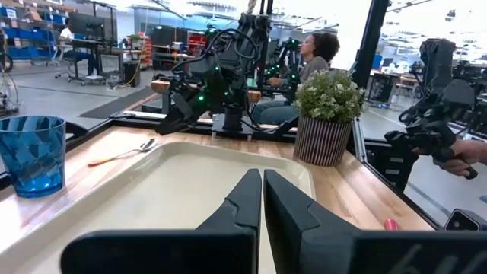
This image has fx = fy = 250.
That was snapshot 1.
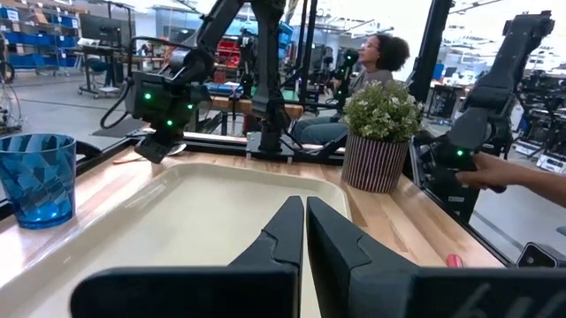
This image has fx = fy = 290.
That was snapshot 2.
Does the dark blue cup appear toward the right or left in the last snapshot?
left
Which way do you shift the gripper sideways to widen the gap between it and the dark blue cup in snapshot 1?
right
